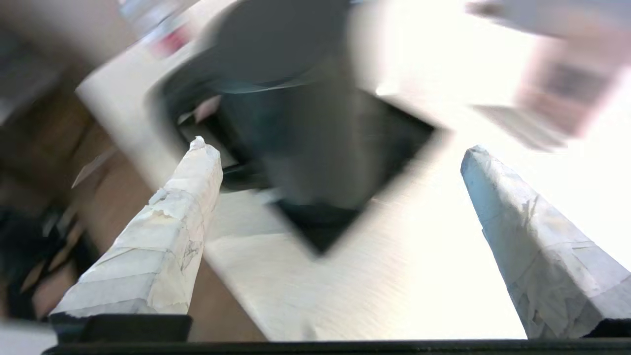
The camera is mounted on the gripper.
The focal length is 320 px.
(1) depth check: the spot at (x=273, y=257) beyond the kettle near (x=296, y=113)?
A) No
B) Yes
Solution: B
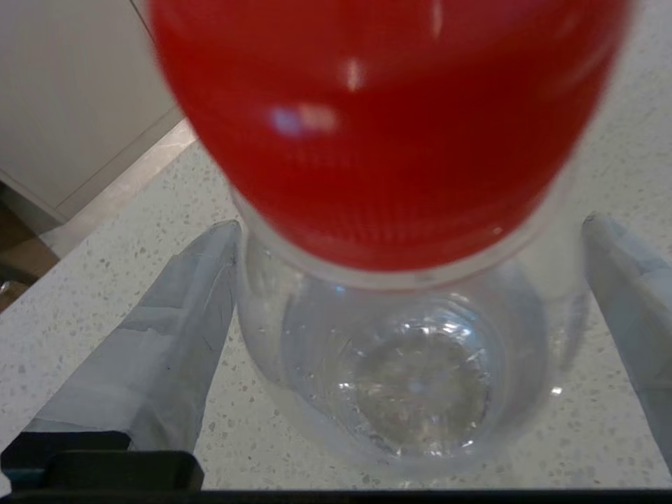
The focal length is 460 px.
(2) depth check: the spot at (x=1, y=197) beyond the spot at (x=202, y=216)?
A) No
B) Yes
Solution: B
